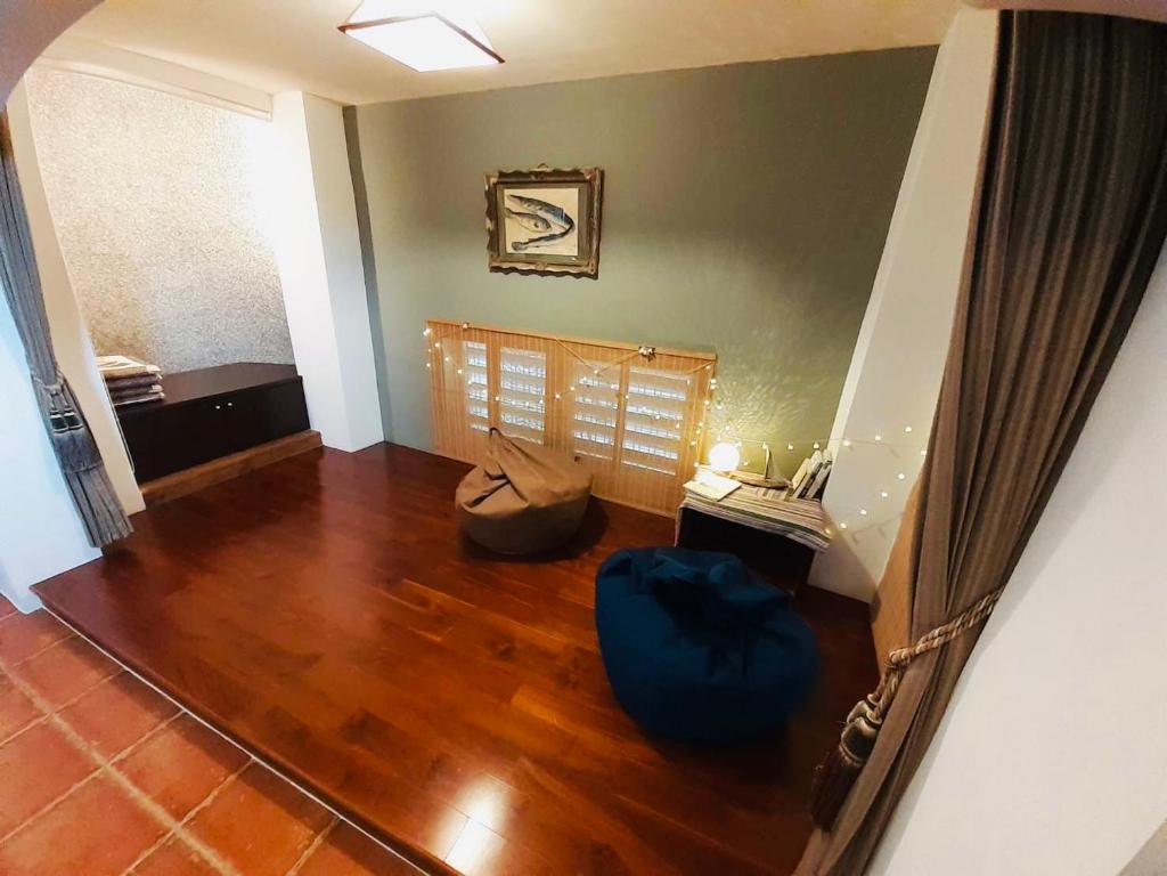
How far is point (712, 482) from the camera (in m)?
2.100
